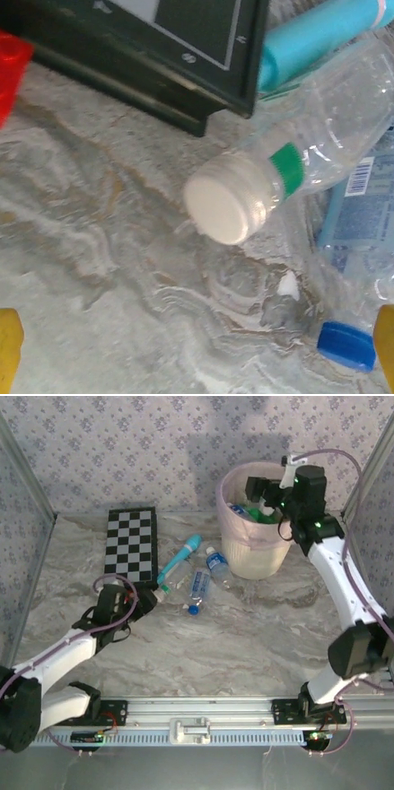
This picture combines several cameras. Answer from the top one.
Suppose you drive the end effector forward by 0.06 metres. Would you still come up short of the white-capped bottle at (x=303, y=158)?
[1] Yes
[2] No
[1] Yes
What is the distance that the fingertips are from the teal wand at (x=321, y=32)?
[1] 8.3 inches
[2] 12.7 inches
[1] 8.3 inches
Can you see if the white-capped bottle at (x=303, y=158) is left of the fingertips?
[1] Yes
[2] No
[2] No
